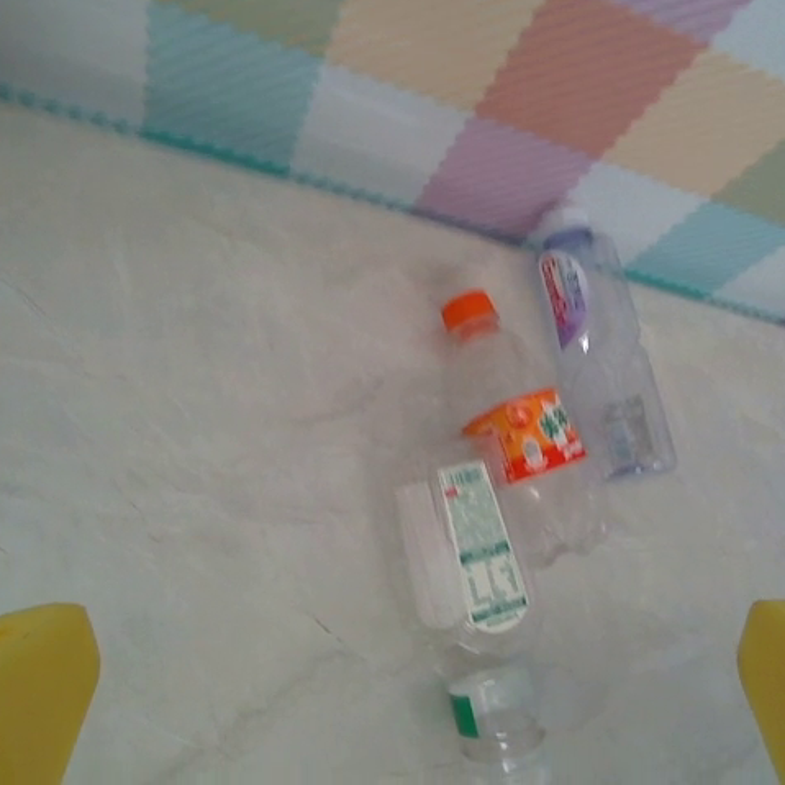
For the blue-capped bottle, the width is 5.2cm.
The longest side of the blue-capped bottle is approximately 18.3cm.
The blue-capped bottle lies at roughly 38.3cm from the camera.
